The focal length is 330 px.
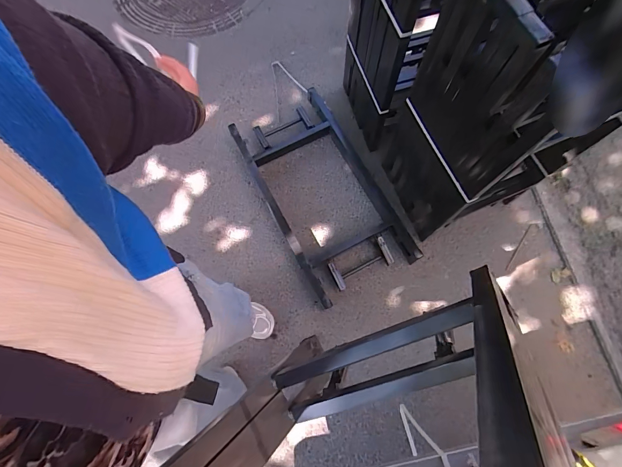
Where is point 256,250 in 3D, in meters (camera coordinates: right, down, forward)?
(-0.221, 0.068, 1.357)

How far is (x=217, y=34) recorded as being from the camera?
173.8 cm

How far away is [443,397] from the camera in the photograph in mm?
1174

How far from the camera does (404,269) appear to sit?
1311 millimetres

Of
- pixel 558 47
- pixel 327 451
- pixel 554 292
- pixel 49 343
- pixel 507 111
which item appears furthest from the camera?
pixel 554 292

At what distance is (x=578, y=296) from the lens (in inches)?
49.24

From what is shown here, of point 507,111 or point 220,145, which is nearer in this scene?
point 507,111

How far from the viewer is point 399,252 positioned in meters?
1.32

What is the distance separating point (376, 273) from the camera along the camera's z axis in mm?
1319

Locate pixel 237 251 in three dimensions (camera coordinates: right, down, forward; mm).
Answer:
(-297, 72, 1351)

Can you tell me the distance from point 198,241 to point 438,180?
37.87 inches

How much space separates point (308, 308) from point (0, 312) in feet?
3.89

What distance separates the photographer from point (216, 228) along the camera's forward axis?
1.39 metres

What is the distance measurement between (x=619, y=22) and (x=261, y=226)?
117.3cm

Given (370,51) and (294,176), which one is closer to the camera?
(370,51)

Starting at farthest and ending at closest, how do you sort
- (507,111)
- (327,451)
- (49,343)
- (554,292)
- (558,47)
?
(554,292) → (327,451) → (507,111) → (558,47) → (49,343)

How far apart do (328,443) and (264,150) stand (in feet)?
3.73

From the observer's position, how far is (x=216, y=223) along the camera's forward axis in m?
1.39

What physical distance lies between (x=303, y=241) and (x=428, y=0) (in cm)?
87.4

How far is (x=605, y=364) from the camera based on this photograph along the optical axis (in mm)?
1207

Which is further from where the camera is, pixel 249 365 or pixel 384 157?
pixel 384 157

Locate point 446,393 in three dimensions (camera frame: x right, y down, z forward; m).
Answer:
(0.474, 0.558, 1.171)

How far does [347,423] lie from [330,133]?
112.9 centimetres
